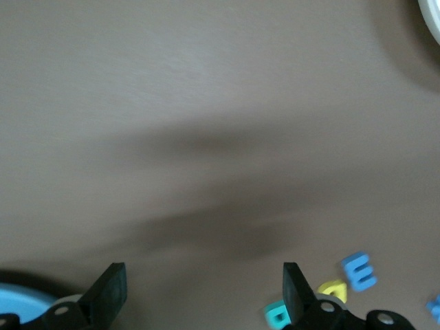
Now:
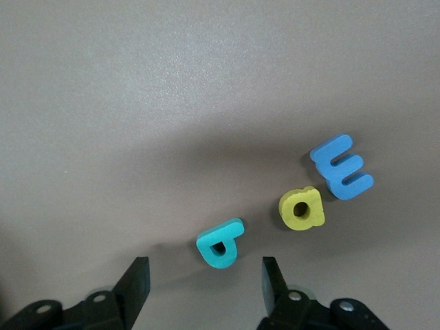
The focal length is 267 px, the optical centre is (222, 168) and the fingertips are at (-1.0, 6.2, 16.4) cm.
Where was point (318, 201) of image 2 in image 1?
[344, 290]
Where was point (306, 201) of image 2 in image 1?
[337, 290]
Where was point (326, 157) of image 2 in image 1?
[353, 267]
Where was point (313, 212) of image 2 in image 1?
[340, 296]
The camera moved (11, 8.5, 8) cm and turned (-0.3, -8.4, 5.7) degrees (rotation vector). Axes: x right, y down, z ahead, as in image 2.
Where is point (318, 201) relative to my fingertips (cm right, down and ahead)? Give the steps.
Match in image 1: (344, 290)
Lens distortion: small
Without the rotation = (344, 290) rotated by (0.3, 8.4, -5.7) degrees = (408, 283)
Disparity in x = 408 - 318 = 90 px
Pixels from centre = 408 - 222 = 186 px
Depth = (focal length · move right - pixels from centre · move ahead) / disparity = (267 · 11 - 186 · 8) / 90 = (2937 - 1488) / 90 = 1449 / 90 = 16.1 cm
Right of the camera = (x - centre x) · depth / focal length = (318 - 222) · 16.1 / 267 = 5.8 cm
Down from the camera = (y - centre y) · depth / focal length = (201 - 168) · 16.1 / 267 = 2.0 cm
Offset = (right, down, depth) - fingertips = (5.8, 2.0, 16.1) - (-1.0, 6.2, 16.4) = (6.8, -4.2, -0.3) cm
Would the fingertips close on that exact spot? no
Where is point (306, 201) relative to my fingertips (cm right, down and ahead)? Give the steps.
Match in image 1: (337, 290)
Lens distortion: small
Without the rotation = (337, 290) rotated by (0.3, 8.4, -5.7) degrees = (399, 283)
Disparity in x = 399 - 306 = 93 px
Pixels from centre = 399 - 222 = 177 px
Depth = (focal length · move right - pixels from centre · move ahead) / disparity = (267 · 11 - 177 · 8) / 93 = (2937 - 1416) / 93 = 1521 / 93 = 16.4 cm
Right of the camera = (x - centre x) · depth / focal length = (306 - 222) · 16.4 / 267 = 5.2 cm
Down from the camera = (y - centre y) · depth / focal length = (201 - 168) · 16.4 / 267 = 2.0 cm
Offset = (right, down, depth) - fingertips = (5.2, 2.0, 16.4) - (-1.0, 6.2, 16.4) = (6.2, -4.2, 0.0) cm
Would the fingertips close on that exact spot? no
